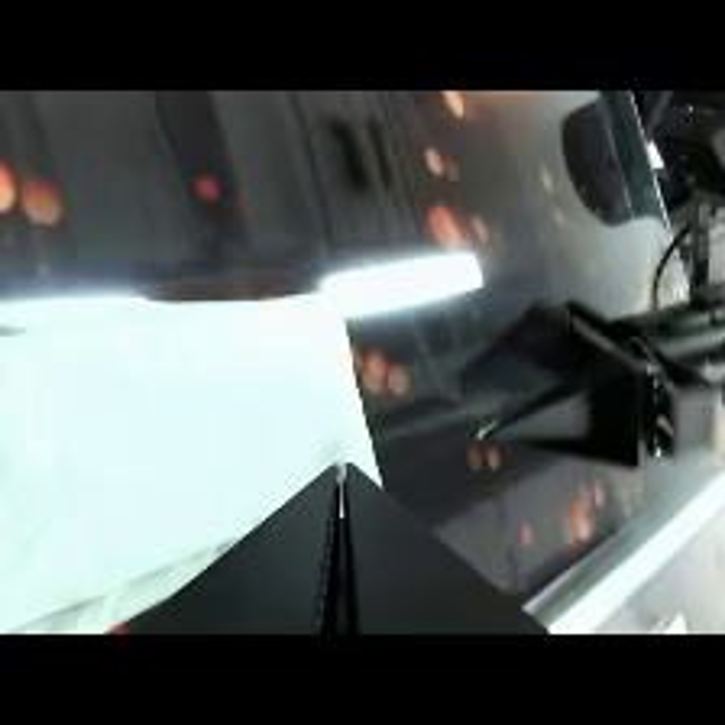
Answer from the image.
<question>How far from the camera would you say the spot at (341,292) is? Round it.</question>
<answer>approximately 25 in</answer>
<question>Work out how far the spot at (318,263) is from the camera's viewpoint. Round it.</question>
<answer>approximately 25 in</answer>
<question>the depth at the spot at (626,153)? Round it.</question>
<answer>approximately 42 in</answer>
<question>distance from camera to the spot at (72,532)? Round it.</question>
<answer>approximately 17 in</answer>
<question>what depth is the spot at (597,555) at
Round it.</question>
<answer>approximately 33 in</answer>
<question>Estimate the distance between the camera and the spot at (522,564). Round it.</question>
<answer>approximately 29 in</answer>
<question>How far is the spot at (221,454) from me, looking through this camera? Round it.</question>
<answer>approximately 20 in</answer>
